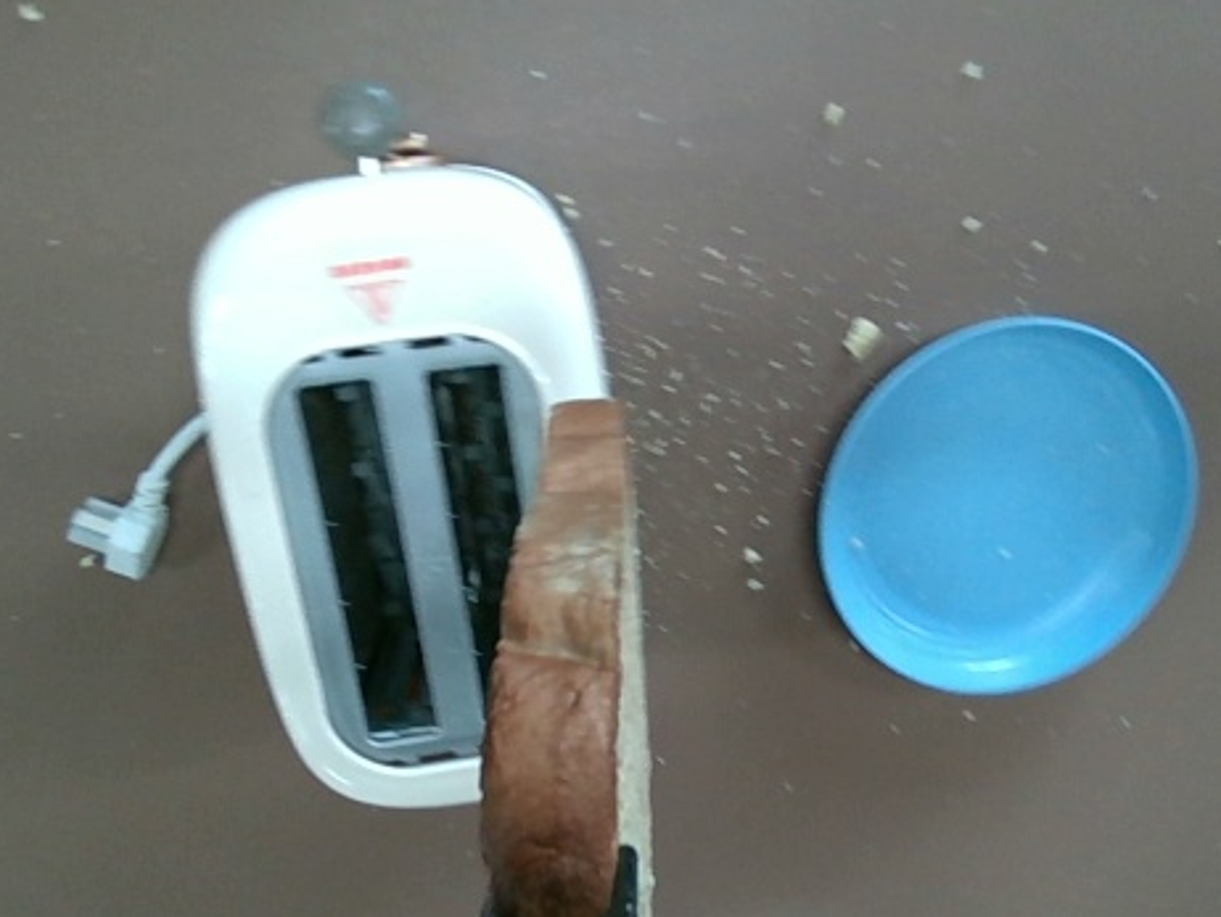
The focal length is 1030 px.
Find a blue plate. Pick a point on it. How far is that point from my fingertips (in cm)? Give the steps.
Where the fingertips would meet: pixel (565, 903), depth ≈ 16.4 cm
Blue plate: pixel (1010, 479), depth ≈ 52.5 cm
Ahead = object depth - fingertip depth = 52.5 - 16.4 = 36.1 cm
Right of the fingertips ≈ 20.6 cm
Down from the fingertips ≈ -8.1 cm
Distance = √(ahead² + right² + down²) = √(36.1² + 20.6² + (-8.1)²) = 42.3 cm
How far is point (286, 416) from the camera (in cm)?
32.2
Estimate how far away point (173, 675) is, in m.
0.509
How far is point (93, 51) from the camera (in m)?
0.424
